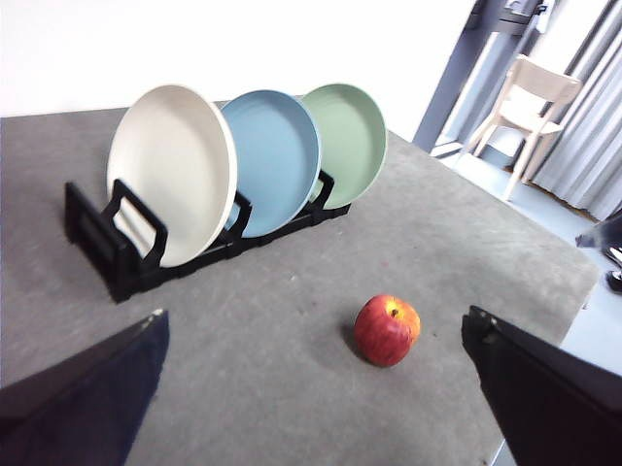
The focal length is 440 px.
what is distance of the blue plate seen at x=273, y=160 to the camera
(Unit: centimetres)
58.9

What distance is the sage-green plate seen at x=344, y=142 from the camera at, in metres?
0.701

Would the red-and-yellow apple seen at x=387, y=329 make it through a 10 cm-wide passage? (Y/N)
Y

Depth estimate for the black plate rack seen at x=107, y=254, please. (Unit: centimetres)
46.5

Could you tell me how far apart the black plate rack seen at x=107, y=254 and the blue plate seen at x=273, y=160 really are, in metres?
0.236

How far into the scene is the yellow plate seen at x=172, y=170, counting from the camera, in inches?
20.9

